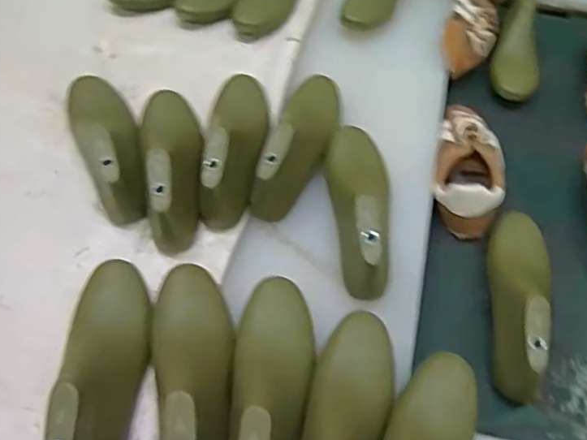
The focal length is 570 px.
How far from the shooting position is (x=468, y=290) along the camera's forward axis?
0.722 metres

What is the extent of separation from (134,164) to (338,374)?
394 millimetres

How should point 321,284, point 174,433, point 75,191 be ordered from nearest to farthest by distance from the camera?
1. point 174,433
2. point 321,284
3. point 75,191

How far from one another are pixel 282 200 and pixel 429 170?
21.4 centimetres

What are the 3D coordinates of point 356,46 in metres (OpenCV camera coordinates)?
(0.110, -0.295, 0.972)

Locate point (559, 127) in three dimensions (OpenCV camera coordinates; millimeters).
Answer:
(433, -151, 904)

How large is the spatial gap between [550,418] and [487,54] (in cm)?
60.0

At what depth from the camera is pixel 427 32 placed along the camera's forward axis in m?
1.000

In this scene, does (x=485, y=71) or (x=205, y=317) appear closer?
(x=205, y=317)

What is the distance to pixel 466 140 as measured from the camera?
789 millimetres

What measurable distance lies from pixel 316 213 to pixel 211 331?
21.0 centimetres

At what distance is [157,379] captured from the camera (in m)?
0.584

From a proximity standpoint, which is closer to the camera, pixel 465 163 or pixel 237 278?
pixel 237 278

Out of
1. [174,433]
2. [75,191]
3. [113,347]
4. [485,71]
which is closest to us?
[174,433]

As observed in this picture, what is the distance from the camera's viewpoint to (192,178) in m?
0.734

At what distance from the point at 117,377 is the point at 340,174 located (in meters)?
0.359

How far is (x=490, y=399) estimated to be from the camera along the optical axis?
2.146ft

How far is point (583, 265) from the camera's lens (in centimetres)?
76.7

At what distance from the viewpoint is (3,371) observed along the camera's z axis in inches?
24.62

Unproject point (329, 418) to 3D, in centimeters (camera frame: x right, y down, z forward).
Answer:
(3.5, 19.0, 54.8)

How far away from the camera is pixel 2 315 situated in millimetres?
648

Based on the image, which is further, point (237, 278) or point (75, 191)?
point (75, 191)

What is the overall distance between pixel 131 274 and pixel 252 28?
0.470 meters
